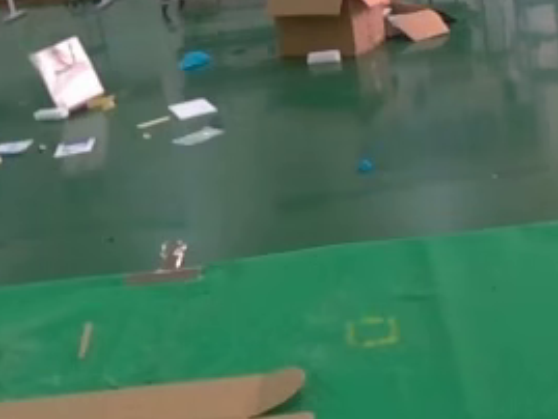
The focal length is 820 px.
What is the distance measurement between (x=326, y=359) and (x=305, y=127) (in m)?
2.917

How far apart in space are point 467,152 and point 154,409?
8.317ft

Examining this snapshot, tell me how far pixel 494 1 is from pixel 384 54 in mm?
1105

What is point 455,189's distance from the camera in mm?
2738

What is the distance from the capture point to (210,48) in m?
4.832

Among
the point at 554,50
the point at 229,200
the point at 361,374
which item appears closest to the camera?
the point at 361,374

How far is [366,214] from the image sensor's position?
8.785 ft

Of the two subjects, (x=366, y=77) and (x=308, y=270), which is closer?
(x=308, y=270)

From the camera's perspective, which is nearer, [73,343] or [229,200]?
[73,343]

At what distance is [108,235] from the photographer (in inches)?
110.24

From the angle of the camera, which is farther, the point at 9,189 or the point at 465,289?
the point at 9,189

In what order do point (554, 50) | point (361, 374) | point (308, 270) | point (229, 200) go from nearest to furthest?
point (361, 374), point (308, 270), point (229, 200), point (554, 50)

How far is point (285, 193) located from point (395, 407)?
2.354 m

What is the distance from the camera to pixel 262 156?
3266mm

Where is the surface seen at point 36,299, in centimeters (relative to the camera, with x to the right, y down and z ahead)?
(-22.3, 8.1, 79.3)

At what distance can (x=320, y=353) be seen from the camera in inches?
25.00

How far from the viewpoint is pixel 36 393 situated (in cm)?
65.5

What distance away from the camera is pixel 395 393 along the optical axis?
0.572 m

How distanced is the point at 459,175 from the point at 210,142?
3.742ft

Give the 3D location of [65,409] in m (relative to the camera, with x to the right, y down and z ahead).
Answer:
(-0.152, 0.142, 0.623)

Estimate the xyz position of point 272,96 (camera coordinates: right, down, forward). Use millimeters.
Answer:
(-27, -555, 3962)

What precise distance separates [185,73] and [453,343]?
397.5 centimetres

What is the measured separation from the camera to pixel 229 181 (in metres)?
3.065
